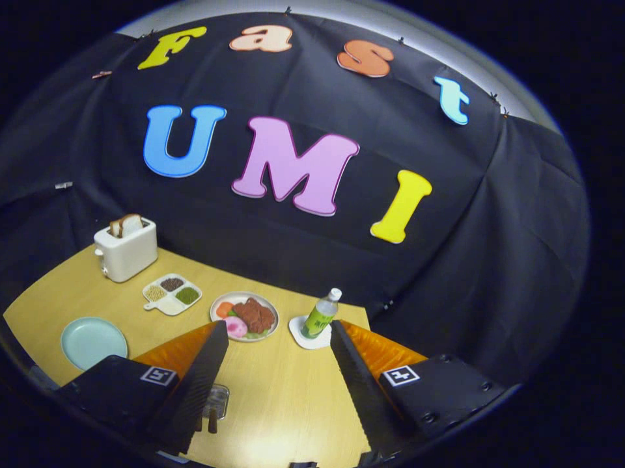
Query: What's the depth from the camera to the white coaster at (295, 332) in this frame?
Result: 54.9 centimetres.
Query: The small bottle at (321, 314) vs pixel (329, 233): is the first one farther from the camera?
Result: No.
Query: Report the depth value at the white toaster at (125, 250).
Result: 44.4 centimetres.
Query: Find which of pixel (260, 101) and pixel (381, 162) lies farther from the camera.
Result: Pixel (381, 162).
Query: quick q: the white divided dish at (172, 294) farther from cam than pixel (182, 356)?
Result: Yes.
